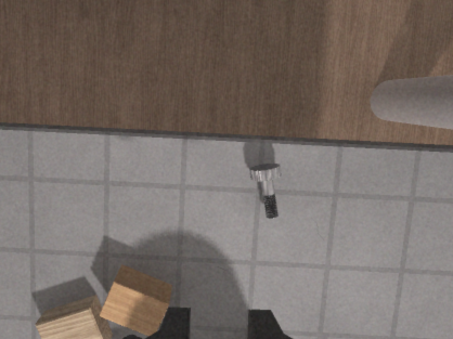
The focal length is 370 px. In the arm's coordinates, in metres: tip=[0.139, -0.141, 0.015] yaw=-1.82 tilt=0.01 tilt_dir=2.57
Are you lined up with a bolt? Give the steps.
Bolt: pixel (267, 178)
Spot straight below the gripper: (213, 248)
Gap right in the picture ≈ 0.031 m
Gap up in the picture ≈ 0.053 m
Picture right, in the arm's axes = (cos(yaw), sin(yaw)) = (cos(-1.82), sin(-1.82)) = (-0.247, -0.969)
Picture up, in the arm's axes = (-sin(yaw), cos(yaw)) = (0.969, -0.247)
Move = gap right * picture right + gap up * picture up = 0.031 * (-0.247, -0.969) + 0.053 * (0.969, -0.247) = (0.044, -0.043) m
Target = tip + move = (0.139, -0.141) + (0.044, -0.043) = (0.183, -0.184) m
Length of the move = sqrt(0.044^2 + (-0.043)^2) = 0.062 m
Lined up (within 0.02 m)? 0.062 >= 0.02, so no
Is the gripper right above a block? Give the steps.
Block: pixel (137, 301)
Spot straight below the gripper: (213, 248)
Gap right in the picture ≈ -0.046 m
Gap up in the picture ≈ -0.025 m
Picture right, in the arm's axes = (cos(yaw), sin(yaw)) = (cos(-1.82), sin(-1.82)) = (-0.247, -0.969)
Picture up, in the arm's axes = (-sin(yaw), cos(yaw)) = (0.969, -0.247)
Move = gap right * picture right + gap up * picture up = -0.046 * (-0.247, -0.969) + (-0.025) * (0.969, -0.247) = (-0.013, 0.051) m
Target = tip + move = (0.139, -0.141) + (-0.013, 0.051) = (0.126, -0.090) m
Length of the move = sqrt((-0.013)^2 + 0.051^2) = 0.053 m
Lined up (within 0.02 m)? 0.053 >= 0.02, so no
